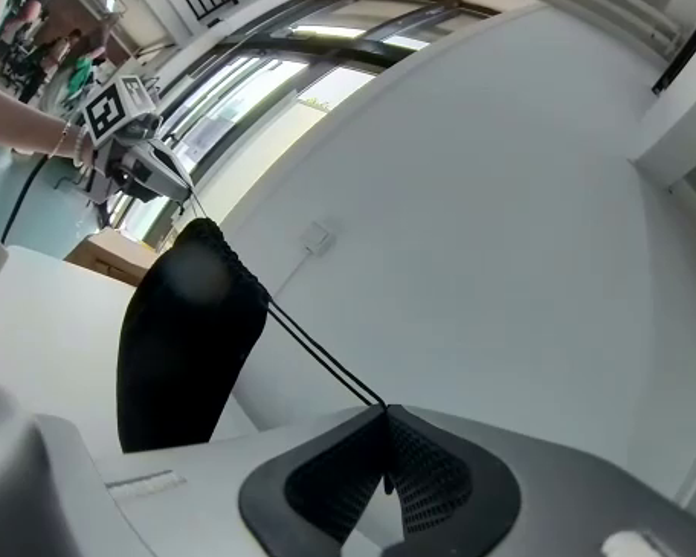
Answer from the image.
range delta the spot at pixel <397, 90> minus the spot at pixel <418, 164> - 0.13 m
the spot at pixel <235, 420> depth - 0.51 m
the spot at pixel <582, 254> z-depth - 0.51 m
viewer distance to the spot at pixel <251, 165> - 1.43 m
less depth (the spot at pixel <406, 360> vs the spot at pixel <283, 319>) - The spot at pixel <406, 360>
